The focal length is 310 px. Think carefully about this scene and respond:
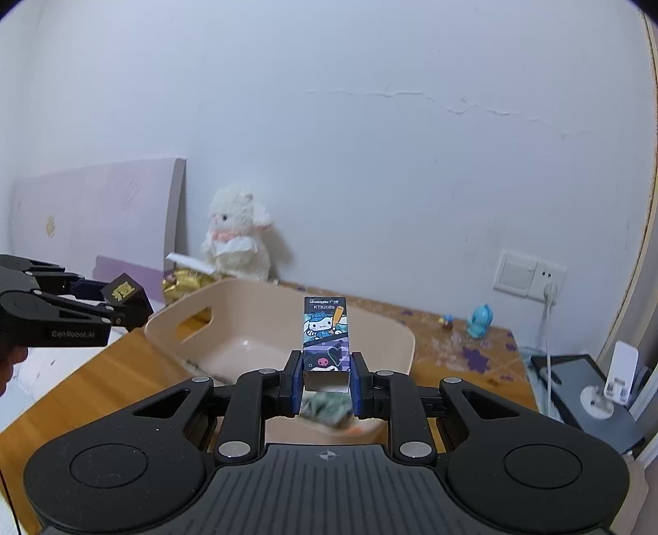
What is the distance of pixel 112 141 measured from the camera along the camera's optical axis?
28.32 inches

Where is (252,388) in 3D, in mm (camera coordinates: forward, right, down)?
(84, -22, 28)

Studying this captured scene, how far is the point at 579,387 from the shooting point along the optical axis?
47.1cm

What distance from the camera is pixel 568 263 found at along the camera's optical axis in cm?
52.5

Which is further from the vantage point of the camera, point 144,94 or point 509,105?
point 144,94

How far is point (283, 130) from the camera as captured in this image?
594 mm

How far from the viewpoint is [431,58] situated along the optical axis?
0.452 metres

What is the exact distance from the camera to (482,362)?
0.503 metres

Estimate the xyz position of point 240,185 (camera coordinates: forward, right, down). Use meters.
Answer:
(0.672, -0.205, -0.244)

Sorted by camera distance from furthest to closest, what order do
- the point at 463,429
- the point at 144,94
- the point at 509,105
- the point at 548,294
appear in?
the point at 144,94, the point at 548,294, the point at 509,105, the point at 463,429

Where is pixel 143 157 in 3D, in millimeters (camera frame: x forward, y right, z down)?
(711, -533, -382)

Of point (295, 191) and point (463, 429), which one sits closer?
point (463, 429)

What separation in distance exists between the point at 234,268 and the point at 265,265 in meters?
0.081

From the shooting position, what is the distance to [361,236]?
2.119 ft

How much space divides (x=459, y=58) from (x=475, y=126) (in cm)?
14.8

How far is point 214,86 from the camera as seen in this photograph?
1.920 feet

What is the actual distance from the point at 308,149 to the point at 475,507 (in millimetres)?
654

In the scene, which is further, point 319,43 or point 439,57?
point 319,43

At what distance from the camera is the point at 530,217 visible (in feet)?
1.710

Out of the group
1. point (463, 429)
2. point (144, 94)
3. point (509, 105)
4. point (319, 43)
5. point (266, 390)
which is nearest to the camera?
point (463, 429)

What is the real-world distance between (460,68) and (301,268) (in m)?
0.567

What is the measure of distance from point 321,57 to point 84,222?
34.97 inches

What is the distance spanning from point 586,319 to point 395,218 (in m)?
0.542
